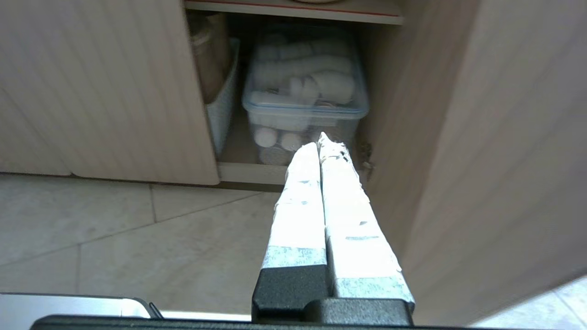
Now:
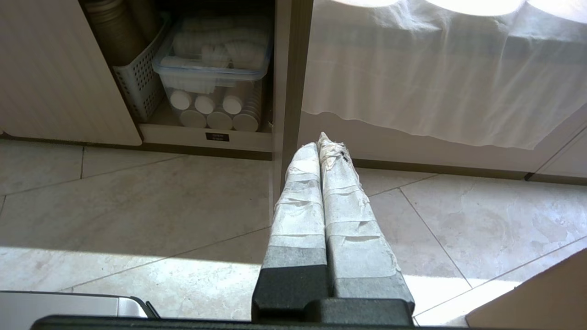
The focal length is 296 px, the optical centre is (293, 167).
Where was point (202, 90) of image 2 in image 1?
[294, 128]
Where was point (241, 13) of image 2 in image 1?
[316, 38]
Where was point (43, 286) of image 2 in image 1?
out of view
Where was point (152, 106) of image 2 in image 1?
[223, 141]
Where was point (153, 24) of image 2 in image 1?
[229, 54]
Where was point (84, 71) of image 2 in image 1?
[175, 113]
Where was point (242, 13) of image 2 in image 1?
[317, 38]
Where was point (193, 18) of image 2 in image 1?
[269, 45]
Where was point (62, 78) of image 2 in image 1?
[149, 121]
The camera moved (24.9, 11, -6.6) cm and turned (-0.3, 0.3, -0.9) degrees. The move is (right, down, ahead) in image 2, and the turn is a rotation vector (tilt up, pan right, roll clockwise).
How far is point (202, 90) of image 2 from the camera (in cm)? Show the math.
In image 1: (294, 128)
Lens distortion: small
Without the rotation = (294, 128) rotated by (0.3, -0.3, 0.9) degrees = (293, 126)
Disparity in x = 293 - 202 = 91 px
Pixels from centre = 293 - 293 = 0 px
Depth = (focal length * move right - pixels from centre * move ahead) / disparity = (296 * 24.9 - 0 * (-6.6)) / 91 = (7370.4 - 0) / 91 = 7370.4 / 91 = 81.0 cm
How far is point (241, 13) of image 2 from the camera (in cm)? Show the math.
In image 1: (316, 38)
Lens distortion: small
Without the rotation = (316, 38) rotated by (0.3, -0.3, 0.9) degrees = (317, 37)
Disparity in x = 317 - 241 = 76 px
Pixels from centre = 317 - 293 = 24 px
Depth = (focal length * move right - pixels from centre * move ahead) / disparity = (296 * 24.9 - 24 * (-6.6)) / 76 = (7370.4 - (-158.4)) / 76 = 7528.8 / 76 = 99.1 cm
